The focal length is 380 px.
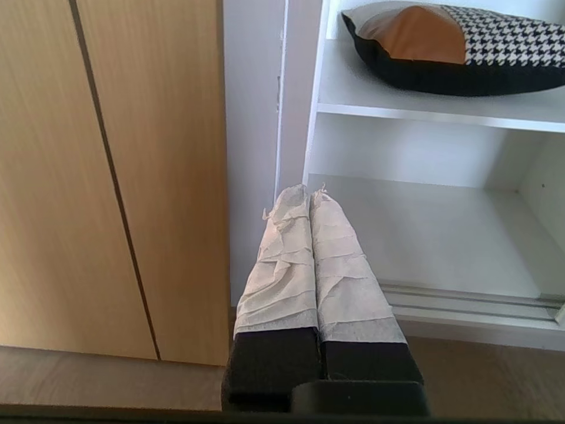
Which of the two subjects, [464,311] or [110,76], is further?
[464,311]

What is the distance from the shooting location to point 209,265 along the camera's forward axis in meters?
0.670

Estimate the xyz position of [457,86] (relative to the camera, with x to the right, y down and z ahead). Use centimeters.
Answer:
(34.6, -24.7, 76.4)

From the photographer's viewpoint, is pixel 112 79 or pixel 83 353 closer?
pixel 112 79

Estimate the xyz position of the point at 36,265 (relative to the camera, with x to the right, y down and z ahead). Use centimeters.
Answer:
(-46.2, 10.1, 69.7)

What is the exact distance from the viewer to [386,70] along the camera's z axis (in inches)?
29.67

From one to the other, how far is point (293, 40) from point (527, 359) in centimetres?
94.8

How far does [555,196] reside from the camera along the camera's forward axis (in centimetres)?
115.0

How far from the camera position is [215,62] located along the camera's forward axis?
45.9 centimetres

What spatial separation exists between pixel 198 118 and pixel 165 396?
2.121 ft

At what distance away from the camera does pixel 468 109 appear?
75.7 centimetres

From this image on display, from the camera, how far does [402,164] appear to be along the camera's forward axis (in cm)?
134.5

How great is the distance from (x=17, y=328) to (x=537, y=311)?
4.105 ft

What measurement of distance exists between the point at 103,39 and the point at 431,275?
3.117 ft

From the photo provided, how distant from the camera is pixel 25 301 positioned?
77.1 cm

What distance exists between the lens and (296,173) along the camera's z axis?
72.4 centimetres

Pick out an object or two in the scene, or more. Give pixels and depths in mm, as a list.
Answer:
- wood floor (39,383): 842 mm

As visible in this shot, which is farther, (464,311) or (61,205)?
(464,311)
